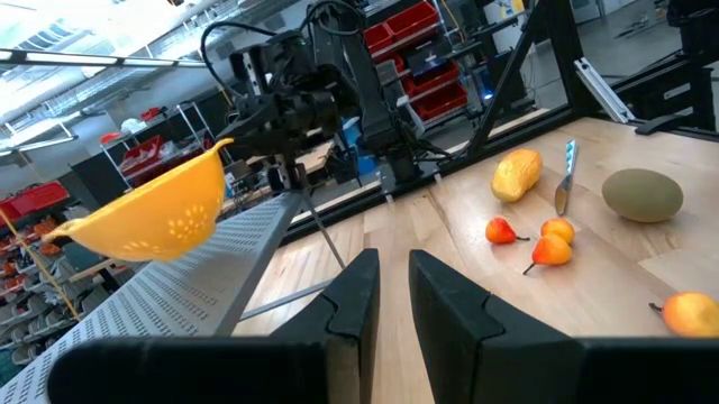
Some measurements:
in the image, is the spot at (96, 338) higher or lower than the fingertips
In the image, the spot at (96, 338) appears lower than the fingertips.

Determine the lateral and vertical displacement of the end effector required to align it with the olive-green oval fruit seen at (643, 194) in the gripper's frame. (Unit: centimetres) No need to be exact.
The sideways and vertical offset from the gripper's axis to the olive-green oval fruit seen at (643, 194) is 26 cm to the right and 5 cm down.

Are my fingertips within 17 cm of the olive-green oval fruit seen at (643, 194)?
no

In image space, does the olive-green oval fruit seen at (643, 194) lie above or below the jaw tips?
The olive-green oval fruit seen at (643, 194) appears above the jaw tips in the photo.

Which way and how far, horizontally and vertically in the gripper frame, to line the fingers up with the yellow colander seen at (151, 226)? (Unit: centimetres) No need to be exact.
In the gripper's frame, pointing the fingers straight at the yellow colander seen at (151, 226) calls for a shift of 20 cm to the left and 7 cm down.

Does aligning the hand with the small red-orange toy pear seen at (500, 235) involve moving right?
yes

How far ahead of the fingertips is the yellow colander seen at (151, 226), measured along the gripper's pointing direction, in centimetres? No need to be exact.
Looks like 20 cm.

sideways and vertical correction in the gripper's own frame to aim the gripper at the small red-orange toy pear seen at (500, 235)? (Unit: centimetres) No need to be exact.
You'd move 16 cm to the right and 13 cm down.

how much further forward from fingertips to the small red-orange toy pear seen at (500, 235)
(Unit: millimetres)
Roughly 304 mm ahead of the tips.

